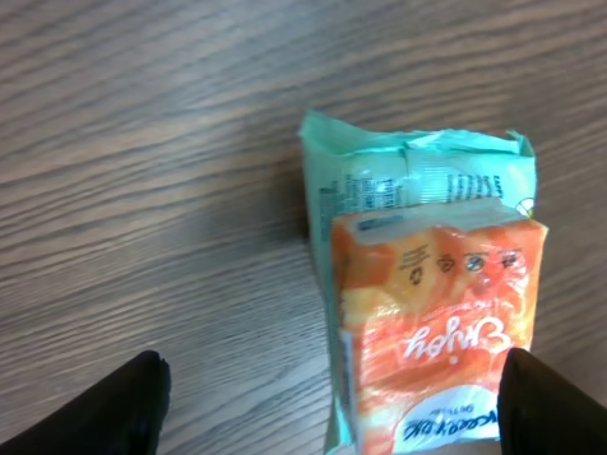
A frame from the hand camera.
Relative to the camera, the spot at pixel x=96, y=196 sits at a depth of 22.1 cm.
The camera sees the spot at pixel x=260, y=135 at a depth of 22.2 cm.
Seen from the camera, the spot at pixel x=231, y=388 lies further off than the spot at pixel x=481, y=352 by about 14.1 cm.
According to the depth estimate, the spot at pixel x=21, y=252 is 22.4 cm from the camera.
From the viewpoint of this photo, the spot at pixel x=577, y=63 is 22.9 cm away.
